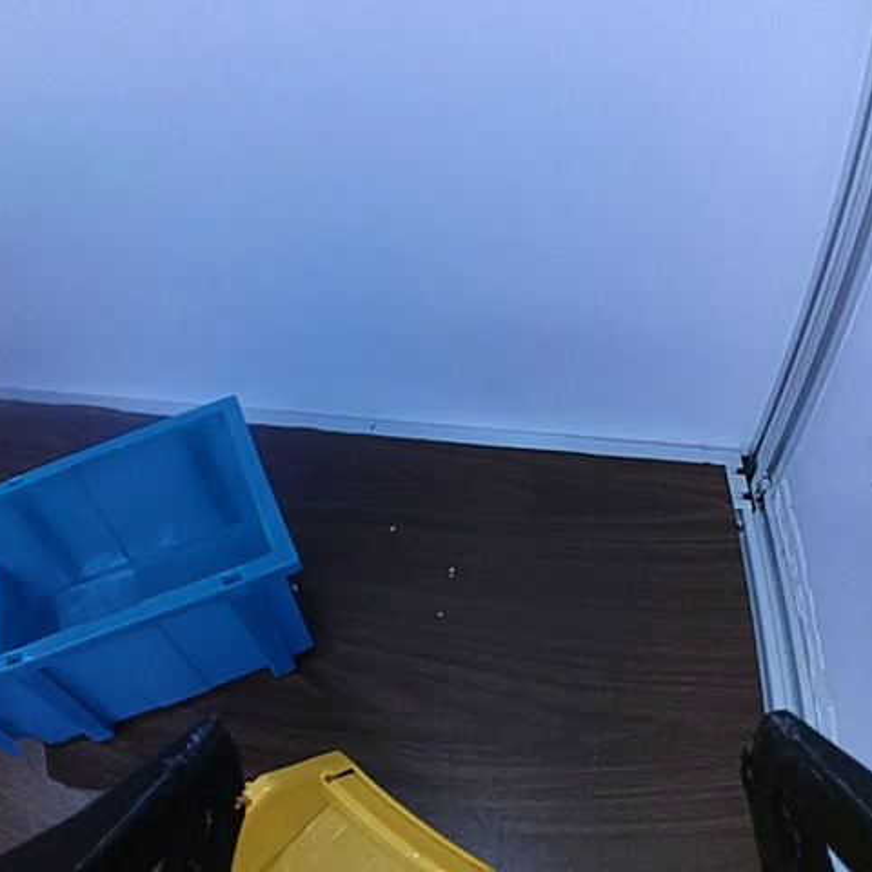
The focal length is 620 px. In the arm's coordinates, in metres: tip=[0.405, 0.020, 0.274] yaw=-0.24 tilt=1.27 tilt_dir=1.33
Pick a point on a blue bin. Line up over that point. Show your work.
Blue bin: pixel (140, 558)
Going straight down, the gripper lands: below the picture
Error right in the picture ~ -0.264 m
Error up in the picture ~ 0.212 m
Picture right, in the arm's axes = (cos(yaw), sin(yaw)) = (cos(-0.24), sin(-0.24)) = (0.971, -0.238)
Picture up, in the arm's axes = (-sin(yaw), cos(yaw)) = (0.238, 0.971)
Move = error right * picture right + error up * picture up = -0.264 * (0.971, -0.238) + 0.212 * (0.238, 0.971) = (-0.206, 0.269) m
Target = tip + move = (0.405, 0.020) + (-0.206, 0.269) = (0.199, 0.289) m
Distance to move = sqrt((-0.206)**2 + 0.269**2) = 0.339 m
Lined up to begin with (within 0.02 m)? 0.339 >= 0.02, so no
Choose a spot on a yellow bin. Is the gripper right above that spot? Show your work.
Yellow bin: pixel (318, 812)
Going straight down, the gripper lands: below the picture
Error right in the picture ~ -0.095 m
Error up in the picture ~ 0.045 m
Picture right, in the arm's axes = (cos(yaw), sin(yaw)) = (cos(-0.24), sin(-0.24)) = (0.971, -0.238)
Picture up, in the arm's axes = (-sin(yaw), cos(yaw)) = (0.238, 0.971)
Move = error right * picture right + error up * picture up = -0.095 * (0.971, -0.238) + 0.045 * (0.238, 0.971) = (-0.082, 0.066) m
Target = tip + move = (0.405, 0.020) + (-0.082, 0.066) = (0.323, 0.086) m
Distance to move = sqrt((-0.082)**2 + 0.066**2) = 0.105 m
Lined up (within 0.02 m)? 0.105 >= 0.02, so no
